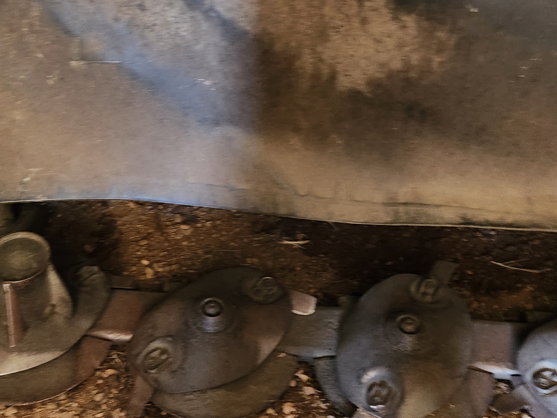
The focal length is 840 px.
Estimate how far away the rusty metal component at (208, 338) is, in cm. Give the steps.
Edge pixels: (136, 373), (286, 289)
Physical size ≈ 34.2 cm
Size in pixels = √((286 - 136)² + (373 - 289)²) = 172 px
Depth = focal length × physical size / size in pixels = 840 × 34.2 / 172 = 167.0 cm
